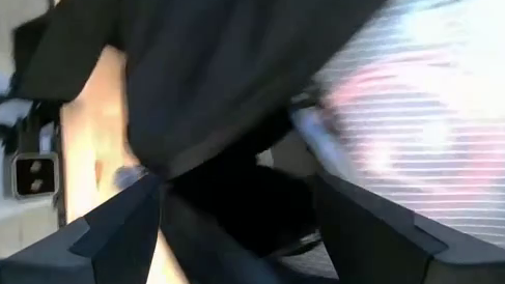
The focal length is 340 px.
How far apart are the jaw tips and the shiny packet at (457, 98)? Answer in inches. Digits only.

5.0

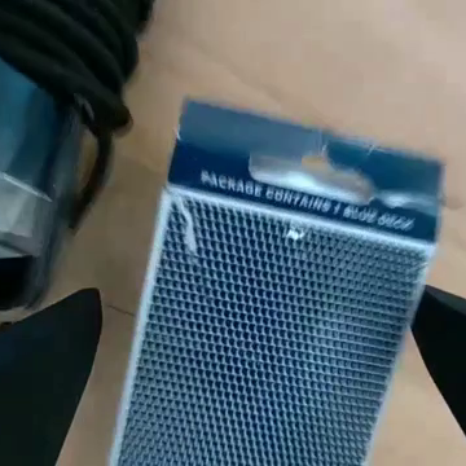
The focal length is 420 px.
How far apart are the jaw tips and the blue-topped retail package at (303, 285)? Answer in inches. Digits only.

1.0

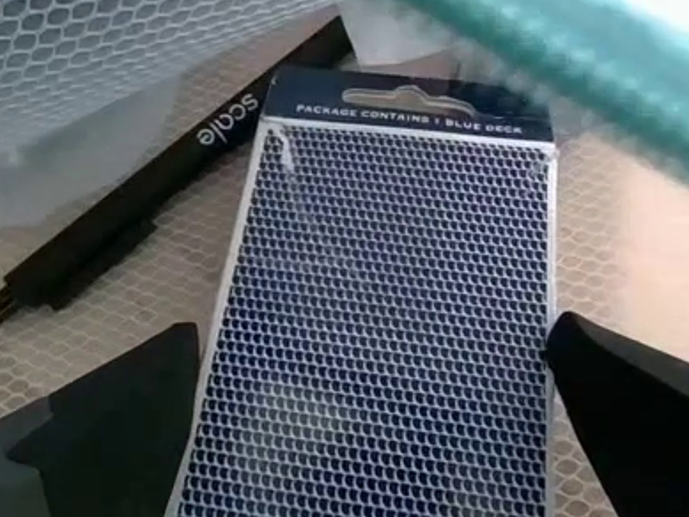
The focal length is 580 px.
How far apart are the jaw tips and the black pen at (144, 195)? Answer in inches. Digits only.

2.6

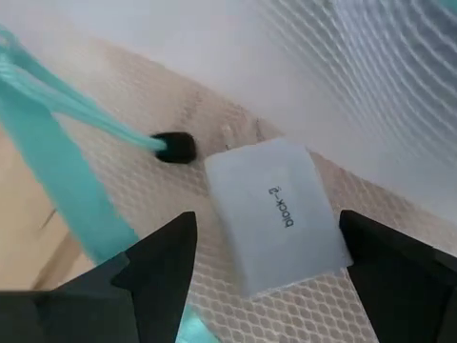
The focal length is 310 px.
How far apart are the jaw tips and the small white tag at (279, 214)? Answer in inches. Digits only.

0.4

